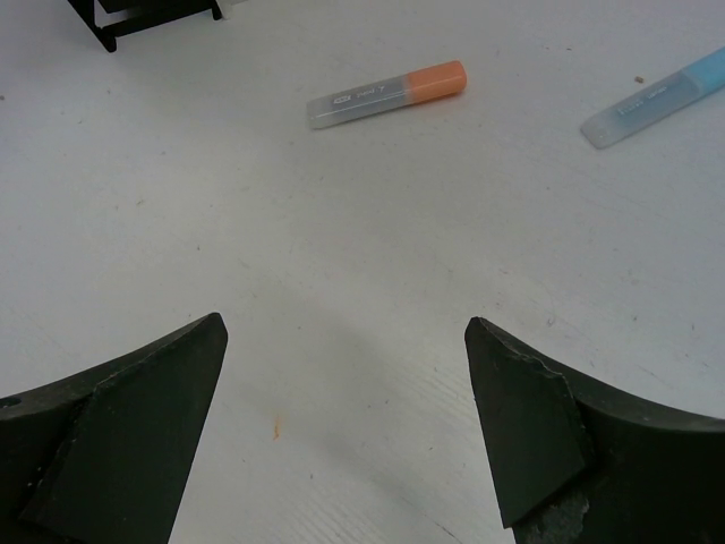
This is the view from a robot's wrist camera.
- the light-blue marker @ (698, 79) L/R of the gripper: right
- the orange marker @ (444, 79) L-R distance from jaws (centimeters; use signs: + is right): +6.4
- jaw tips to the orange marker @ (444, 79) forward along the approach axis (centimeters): 23.1
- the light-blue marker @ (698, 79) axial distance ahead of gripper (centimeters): 20.7
